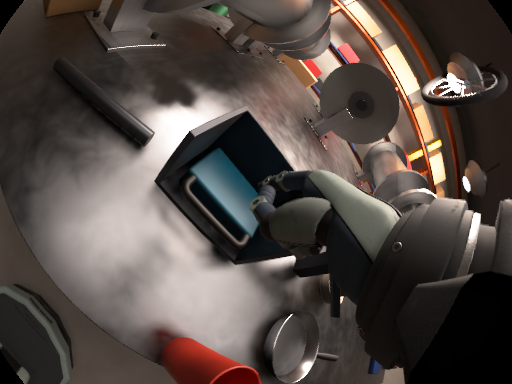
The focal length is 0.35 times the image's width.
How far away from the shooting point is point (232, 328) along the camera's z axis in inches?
9.58

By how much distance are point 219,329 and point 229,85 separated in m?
0.663

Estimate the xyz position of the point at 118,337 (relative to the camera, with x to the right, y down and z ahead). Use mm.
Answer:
(-170, 180, 125)

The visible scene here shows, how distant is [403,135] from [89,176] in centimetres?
429.5

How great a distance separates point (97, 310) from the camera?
0.406ft

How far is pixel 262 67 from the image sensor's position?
0.930m

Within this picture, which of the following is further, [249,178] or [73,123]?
[249,178]

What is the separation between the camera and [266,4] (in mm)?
380

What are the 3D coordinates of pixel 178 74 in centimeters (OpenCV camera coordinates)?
(-20.5, -31.1, 37.9)

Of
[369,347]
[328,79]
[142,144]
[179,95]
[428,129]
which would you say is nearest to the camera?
[369,347]

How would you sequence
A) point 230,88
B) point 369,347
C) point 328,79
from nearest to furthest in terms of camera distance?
point 369,347, point 230,88, point 328,79

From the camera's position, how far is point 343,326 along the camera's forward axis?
19.59 inches

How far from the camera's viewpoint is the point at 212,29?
688 millimetres

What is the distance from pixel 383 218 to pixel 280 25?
3.225ft

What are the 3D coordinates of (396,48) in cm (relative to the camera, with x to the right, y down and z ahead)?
(206.6, -211.0, 147.5)

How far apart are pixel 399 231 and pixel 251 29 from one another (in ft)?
3.561

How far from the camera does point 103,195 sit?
0.186 metres

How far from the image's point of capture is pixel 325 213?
78mm

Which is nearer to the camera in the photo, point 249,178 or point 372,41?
point 249,178

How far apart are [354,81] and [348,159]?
1081 mm

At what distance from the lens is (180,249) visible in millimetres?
246

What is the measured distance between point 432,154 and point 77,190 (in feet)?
13.099

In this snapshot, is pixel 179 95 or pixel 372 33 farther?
pixel 372 33
